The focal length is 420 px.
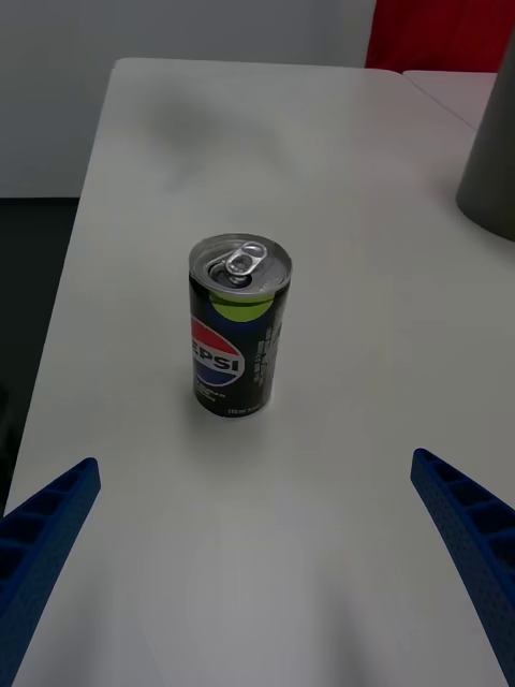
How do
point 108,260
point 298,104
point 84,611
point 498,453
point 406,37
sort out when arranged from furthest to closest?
point 406,37 > point 298,104 > point 108,260 > point 498,453 > point 84,611

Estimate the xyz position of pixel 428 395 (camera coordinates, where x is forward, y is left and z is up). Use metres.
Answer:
(0.291, -0.121, -0.034)

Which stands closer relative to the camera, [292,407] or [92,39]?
[292,407]

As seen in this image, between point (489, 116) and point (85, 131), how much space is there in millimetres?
1463

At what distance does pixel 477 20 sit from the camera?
1094 millimetres

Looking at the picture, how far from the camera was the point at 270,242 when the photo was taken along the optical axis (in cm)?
22.0

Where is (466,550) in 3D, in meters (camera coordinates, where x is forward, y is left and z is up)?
(0.105, -0.054, -0.051)

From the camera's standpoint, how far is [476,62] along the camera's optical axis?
1141 millimetres

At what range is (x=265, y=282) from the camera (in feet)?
0.659

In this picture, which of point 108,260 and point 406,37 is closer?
point 108,260

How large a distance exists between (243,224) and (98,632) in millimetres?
353

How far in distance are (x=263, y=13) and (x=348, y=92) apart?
2.585 ft

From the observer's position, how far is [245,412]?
26.1 cm

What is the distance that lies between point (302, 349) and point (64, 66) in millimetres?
1521

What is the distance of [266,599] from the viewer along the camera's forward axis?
0.641ft

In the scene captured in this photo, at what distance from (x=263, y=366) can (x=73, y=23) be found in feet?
5.062

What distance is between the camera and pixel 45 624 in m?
0.177

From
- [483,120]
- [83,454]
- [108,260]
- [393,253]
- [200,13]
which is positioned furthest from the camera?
[200,13]

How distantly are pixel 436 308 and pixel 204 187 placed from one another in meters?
0.281

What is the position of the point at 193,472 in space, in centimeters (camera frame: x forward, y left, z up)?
(23.5, 3.3, -7.0)

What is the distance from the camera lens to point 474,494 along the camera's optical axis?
118 millimetres

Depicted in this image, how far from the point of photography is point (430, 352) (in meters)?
0.321
